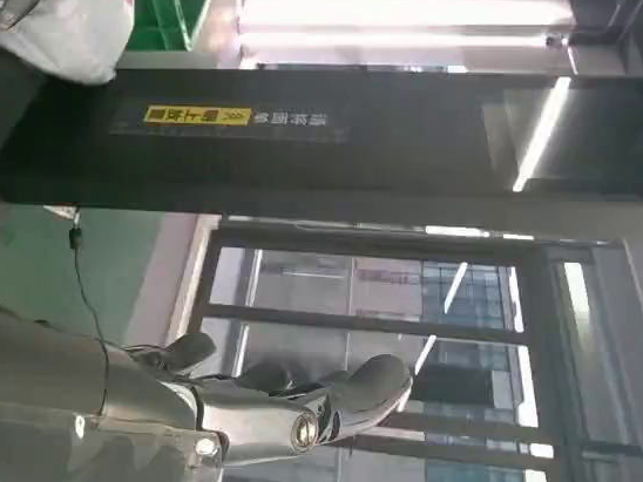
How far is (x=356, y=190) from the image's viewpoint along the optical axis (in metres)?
0.371

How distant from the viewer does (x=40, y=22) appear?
354 mm

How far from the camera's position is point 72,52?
38.9 cm

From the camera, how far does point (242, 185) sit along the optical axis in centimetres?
37.4

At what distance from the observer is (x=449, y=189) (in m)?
0.369

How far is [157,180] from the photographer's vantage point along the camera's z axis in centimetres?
38.0

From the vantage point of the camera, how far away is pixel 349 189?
0.371 metres

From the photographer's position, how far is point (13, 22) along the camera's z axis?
1.123 feet

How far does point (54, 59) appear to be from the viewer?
0.385m
